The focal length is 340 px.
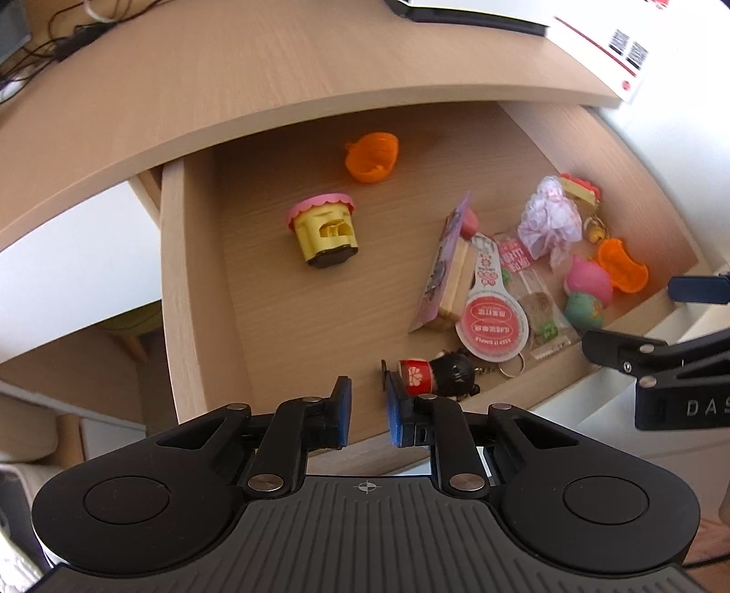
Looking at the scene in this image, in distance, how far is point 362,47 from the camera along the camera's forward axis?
0.220 meters

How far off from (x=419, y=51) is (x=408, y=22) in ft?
0.246

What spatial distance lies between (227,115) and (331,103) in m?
0.069

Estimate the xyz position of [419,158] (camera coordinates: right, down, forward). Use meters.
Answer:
(0.057, -0.152, 0.327)

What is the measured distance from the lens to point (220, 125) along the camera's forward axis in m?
0.181

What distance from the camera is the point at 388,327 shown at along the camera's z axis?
0.261 metres

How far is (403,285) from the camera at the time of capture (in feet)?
0.900

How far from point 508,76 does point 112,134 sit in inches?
12.53

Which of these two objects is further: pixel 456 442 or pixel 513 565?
pixel 456 442

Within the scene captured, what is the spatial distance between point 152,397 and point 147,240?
2.893 ft

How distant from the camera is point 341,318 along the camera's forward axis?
0.262 metres

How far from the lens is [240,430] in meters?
0.084

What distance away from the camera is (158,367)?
92.7 cm

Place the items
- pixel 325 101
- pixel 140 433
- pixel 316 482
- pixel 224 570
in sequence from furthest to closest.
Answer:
1. pixel 140 433
2. pixel 325 101
3. pixel 316 482
4. pixel 224 570

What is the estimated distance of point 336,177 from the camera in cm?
31.3

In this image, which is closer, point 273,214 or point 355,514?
point 355,514

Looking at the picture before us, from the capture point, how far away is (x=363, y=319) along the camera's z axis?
0.262m

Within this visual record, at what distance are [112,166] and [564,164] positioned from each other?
434 mm

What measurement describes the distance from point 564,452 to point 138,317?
2.681ft

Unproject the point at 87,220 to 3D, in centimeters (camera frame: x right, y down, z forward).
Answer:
(-21.6, -6.6, 19.3)

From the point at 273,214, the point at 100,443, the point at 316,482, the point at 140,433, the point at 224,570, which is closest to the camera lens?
the point at 224,570

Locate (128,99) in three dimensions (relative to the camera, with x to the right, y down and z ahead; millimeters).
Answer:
(-199, -173, 193)
